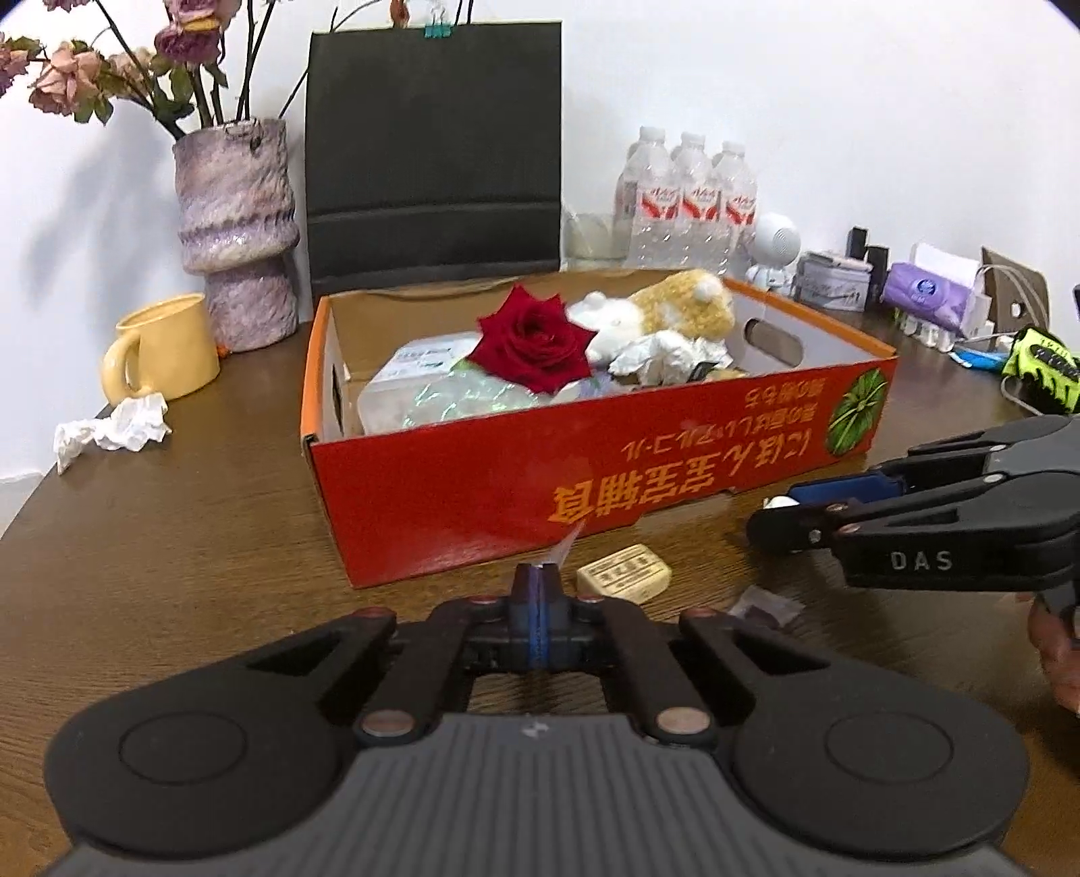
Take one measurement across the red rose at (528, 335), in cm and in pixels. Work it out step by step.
Actual span: about 5.7 cm
Edge pixels: (483, 317), (586, 360)
Span in pixels = sqrt((586 - 483)^2 + (360 - 317)^2) = 112 px
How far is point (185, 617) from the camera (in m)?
0.17
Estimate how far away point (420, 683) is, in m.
0.07
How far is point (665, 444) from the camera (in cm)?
20.8
